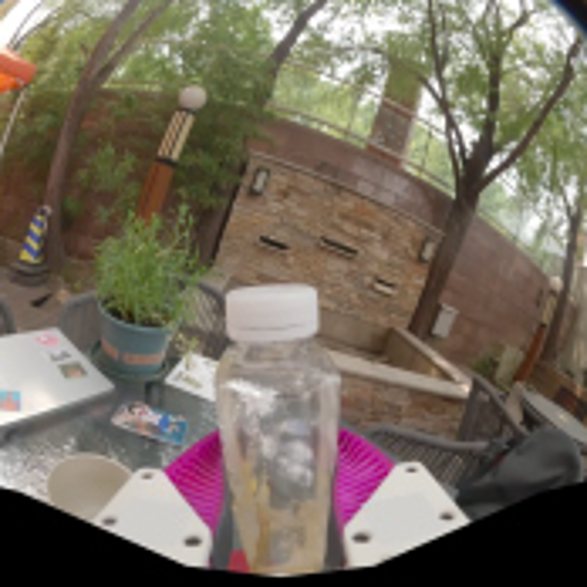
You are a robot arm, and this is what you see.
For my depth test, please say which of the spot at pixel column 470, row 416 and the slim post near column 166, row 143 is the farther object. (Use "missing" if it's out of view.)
The slim post near column 166, row 143
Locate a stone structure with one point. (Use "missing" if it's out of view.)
column 342, row 244
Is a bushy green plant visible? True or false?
True
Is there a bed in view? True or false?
False
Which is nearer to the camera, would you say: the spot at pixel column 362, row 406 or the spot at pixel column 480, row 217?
The spot at pixel column 362, row 406
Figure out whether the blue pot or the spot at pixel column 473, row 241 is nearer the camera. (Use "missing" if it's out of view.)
The blue pot
